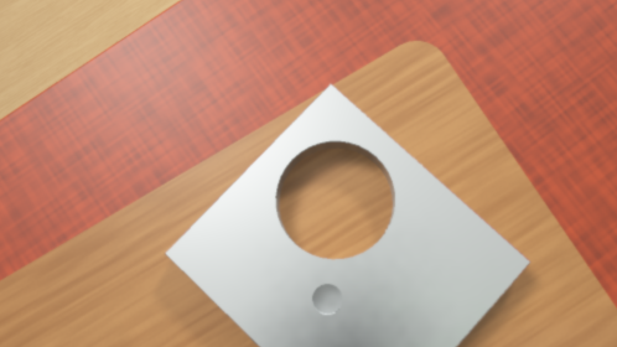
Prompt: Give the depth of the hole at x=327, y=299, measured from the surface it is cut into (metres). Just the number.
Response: 0.004

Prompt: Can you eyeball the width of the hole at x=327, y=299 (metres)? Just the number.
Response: 0.011

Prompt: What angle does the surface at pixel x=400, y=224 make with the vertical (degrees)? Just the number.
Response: 90

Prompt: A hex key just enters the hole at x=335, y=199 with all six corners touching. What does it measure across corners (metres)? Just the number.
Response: 0.043

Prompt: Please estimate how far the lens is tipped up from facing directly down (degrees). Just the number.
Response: 13

